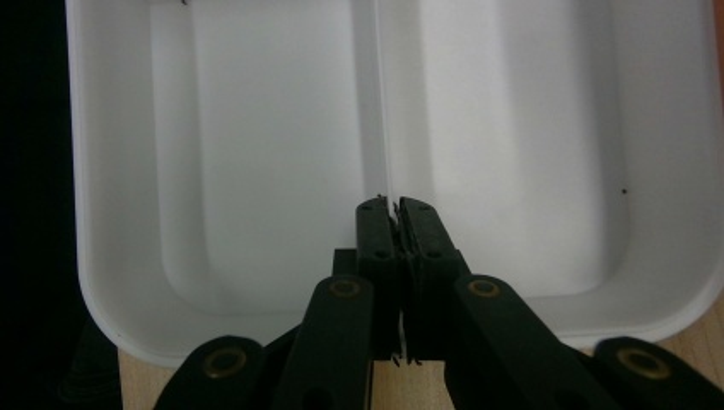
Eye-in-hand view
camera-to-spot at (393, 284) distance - 8 cm
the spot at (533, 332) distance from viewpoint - 6 cm
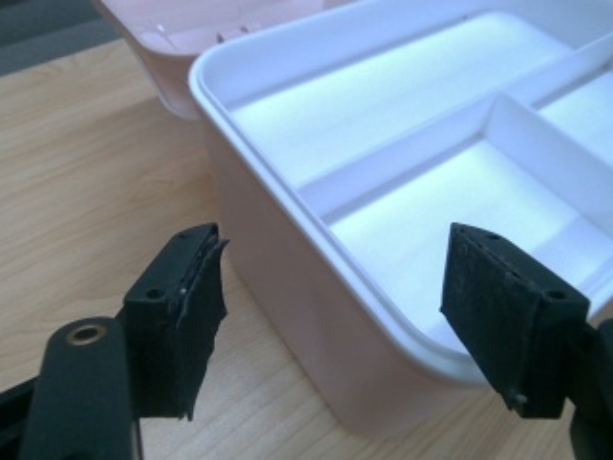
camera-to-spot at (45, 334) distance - 22 cm
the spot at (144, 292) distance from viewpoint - 7 cm
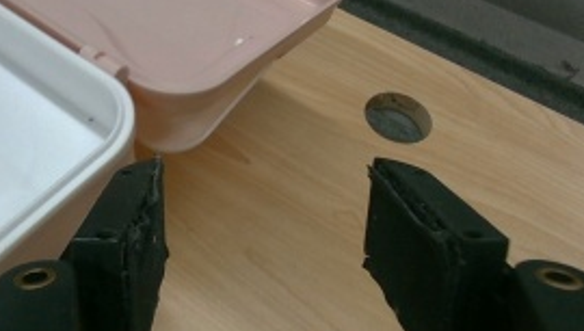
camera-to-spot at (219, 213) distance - 29 cm
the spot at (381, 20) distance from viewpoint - 138 cm
